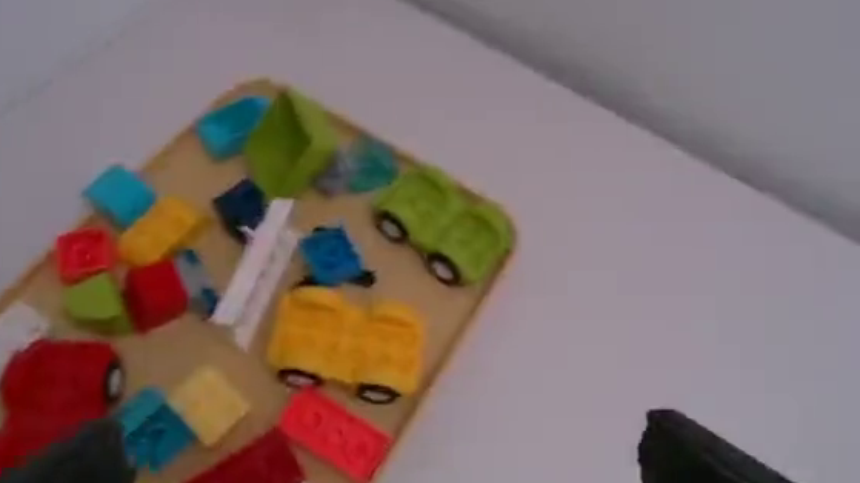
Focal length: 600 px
the yellow block max extent: 5.9 cm.
the wooden tray observed depth: 39.0 cm.
the yellow block z-depth: 41.2 cm.
